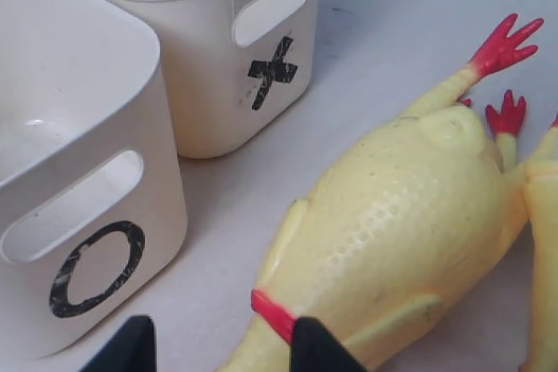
Give the along-axis distance from the fingertip plane to the top chicken near [400, 207].
[A] 628 mm
[B] 184 mm
[C] 340 mm
[D] 100 mm
D
how much do we shift the wrist sideways to center the fingers on the top chicken near [400, 207]
[A] left by 72 mm
[B] right by 72 mm
B
